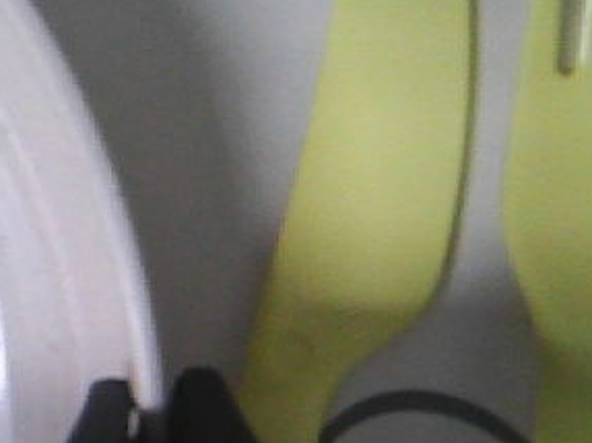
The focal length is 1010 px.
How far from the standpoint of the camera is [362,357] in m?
0.140

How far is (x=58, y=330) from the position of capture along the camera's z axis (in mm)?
133

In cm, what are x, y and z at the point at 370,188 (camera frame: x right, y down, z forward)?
(1.0, -0.5, 14.0)

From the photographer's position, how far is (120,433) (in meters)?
0.097

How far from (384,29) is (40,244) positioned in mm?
55

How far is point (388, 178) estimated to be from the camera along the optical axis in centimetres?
14.0

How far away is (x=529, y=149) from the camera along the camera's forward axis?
0.136 metres

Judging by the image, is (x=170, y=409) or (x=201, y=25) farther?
(x=201, y=25)

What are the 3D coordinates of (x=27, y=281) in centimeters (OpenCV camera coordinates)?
(-3.6, 0.8, 13.4)

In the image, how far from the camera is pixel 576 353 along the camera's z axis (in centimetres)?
13.0

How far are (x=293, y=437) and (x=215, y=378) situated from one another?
0.030 meters

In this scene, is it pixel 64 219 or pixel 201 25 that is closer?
pixel 64 219

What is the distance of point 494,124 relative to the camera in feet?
0.456

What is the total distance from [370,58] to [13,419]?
0.070m

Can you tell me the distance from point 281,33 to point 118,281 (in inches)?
1.87

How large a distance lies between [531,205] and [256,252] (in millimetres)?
37

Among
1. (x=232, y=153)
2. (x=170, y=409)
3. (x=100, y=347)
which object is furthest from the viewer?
(x=232, y=153)

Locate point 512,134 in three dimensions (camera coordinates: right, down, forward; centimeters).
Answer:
(2.8, -1.1, 13.7)

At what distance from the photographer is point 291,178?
0.476 feet

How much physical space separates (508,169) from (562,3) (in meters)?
0.023

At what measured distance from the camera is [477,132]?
0.140 meters

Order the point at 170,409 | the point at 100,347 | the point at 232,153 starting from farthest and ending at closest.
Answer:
the point at 232,153, the point at 100,347, the point at 170,409
